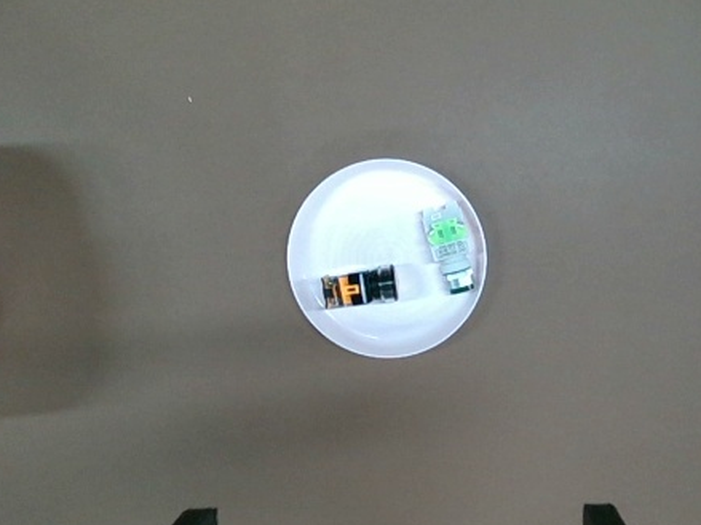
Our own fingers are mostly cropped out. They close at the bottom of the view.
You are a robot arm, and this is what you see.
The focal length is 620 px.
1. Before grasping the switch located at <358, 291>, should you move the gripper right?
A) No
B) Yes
A)
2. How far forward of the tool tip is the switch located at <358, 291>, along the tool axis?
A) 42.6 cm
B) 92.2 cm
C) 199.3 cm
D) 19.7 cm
A)
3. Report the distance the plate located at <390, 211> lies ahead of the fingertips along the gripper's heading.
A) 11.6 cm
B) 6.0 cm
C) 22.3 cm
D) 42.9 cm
D)
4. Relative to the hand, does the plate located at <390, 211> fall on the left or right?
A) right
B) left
B)
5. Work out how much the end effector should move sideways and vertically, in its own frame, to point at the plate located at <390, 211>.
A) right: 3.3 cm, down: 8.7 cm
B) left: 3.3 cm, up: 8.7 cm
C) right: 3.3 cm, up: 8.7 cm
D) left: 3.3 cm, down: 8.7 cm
B)
